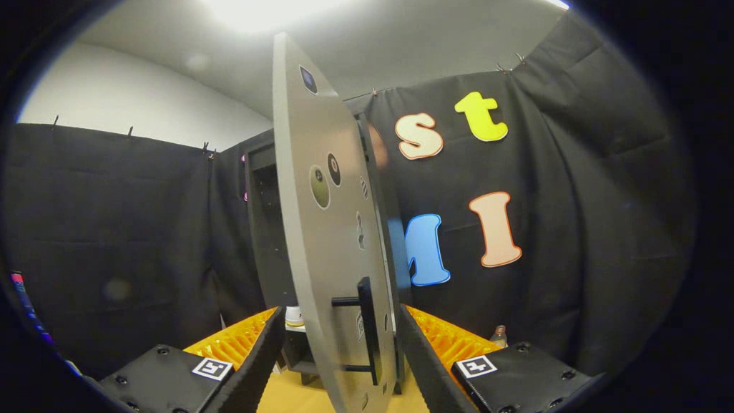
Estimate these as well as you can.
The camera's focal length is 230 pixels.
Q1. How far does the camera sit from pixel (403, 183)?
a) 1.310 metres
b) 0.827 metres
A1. b)

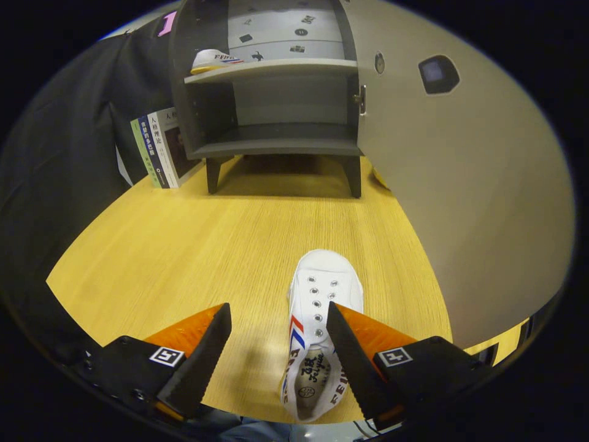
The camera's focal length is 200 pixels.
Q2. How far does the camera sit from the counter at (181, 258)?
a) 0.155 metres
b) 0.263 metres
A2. b)

